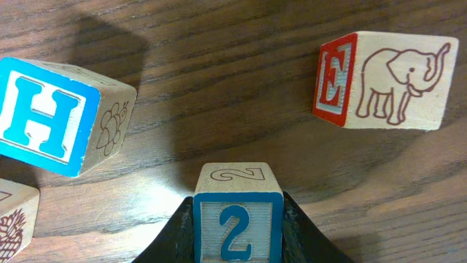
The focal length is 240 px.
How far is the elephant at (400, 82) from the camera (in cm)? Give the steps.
Real size: about 2.2 cm
Edges: (390, 124), (408, 49)
Size in the image = sqrt((408 - 390)^2 + (124 - 49)^2) = 77 px
Distance = focal length * real size / size in the image = 240 * 2.2 / 77 = 6.9 cm
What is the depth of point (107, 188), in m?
0.104
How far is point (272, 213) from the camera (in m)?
0.075
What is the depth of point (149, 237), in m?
0.108
